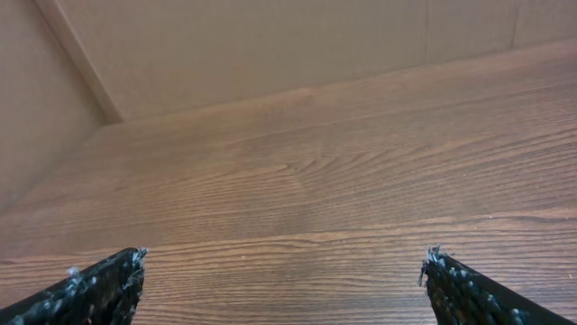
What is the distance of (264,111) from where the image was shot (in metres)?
0.549

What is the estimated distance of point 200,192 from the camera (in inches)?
15.35

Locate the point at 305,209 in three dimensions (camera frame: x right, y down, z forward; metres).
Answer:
(0.017, 0.051, 0.320)

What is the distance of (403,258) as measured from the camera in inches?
9.75

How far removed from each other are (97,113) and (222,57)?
35.0 centimetres

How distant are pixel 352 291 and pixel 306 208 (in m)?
0.107

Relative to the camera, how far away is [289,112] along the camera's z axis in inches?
20.51

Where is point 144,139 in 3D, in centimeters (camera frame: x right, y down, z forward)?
(-28.5, -4.6, 57.5)

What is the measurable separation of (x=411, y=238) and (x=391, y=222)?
0.025 meters

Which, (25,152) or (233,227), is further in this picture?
(25,152)

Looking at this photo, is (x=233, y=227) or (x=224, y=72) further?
(x=224, y=72)

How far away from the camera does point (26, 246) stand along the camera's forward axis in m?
0.384

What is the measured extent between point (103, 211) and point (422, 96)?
1.654ft

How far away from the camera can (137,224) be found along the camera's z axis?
36.8 centimetres

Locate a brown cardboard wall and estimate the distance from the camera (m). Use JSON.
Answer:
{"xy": [270, 44], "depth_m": 0.554}

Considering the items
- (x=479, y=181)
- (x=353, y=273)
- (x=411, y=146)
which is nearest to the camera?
(x=353, y=273)

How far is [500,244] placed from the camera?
23.7cm

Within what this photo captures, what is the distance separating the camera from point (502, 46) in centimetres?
52.0
